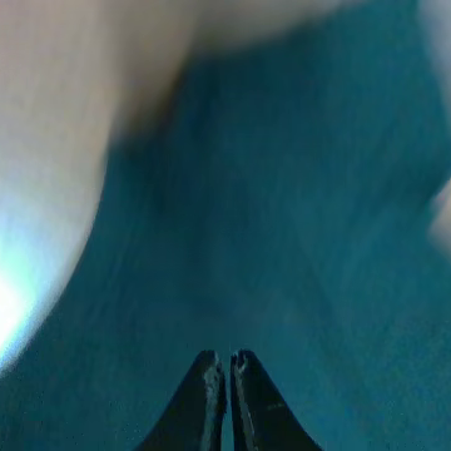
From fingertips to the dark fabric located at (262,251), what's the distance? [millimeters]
The fingertips are 154 mm from the dark fabric located at (262,251).
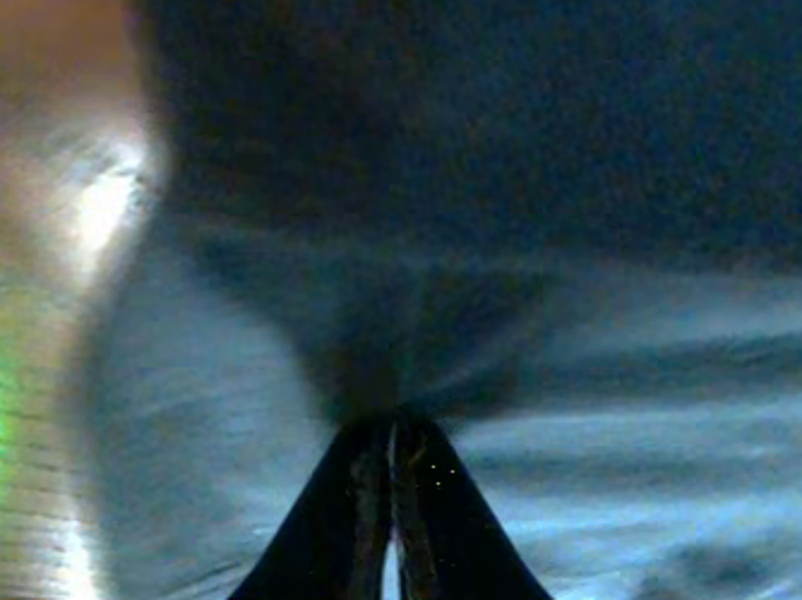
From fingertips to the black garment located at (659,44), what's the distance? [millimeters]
The fingertips are 59 mm from the black garment located at (659,44).
